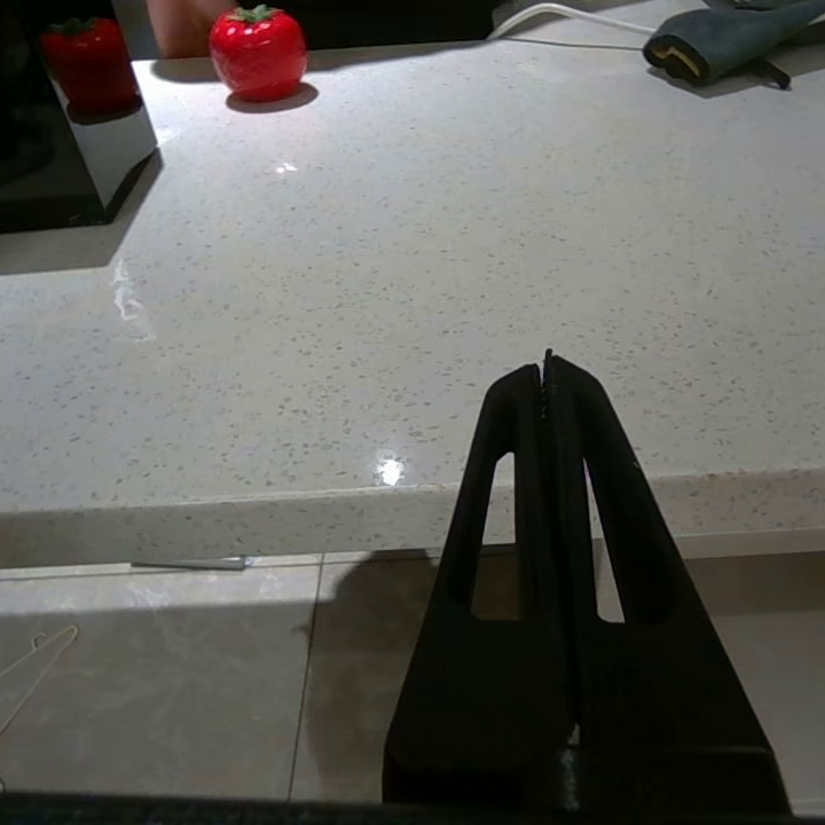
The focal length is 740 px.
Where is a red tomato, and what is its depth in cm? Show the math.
Pixel: (258, 44)
Edge pixels: (214, 60), (305, 46)
Span in the image = sqrt((305 - 214)**2 + (60 - 46)**2) = 92 px
Actual span ~ 7.4 cm
Depth = focal length * actual span / span in the image = 740 * 7.4 / 92 = 59.5 cm
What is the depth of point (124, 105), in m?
0.490
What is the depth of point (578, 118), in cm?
56.0
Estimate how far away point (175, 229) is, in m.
0.466
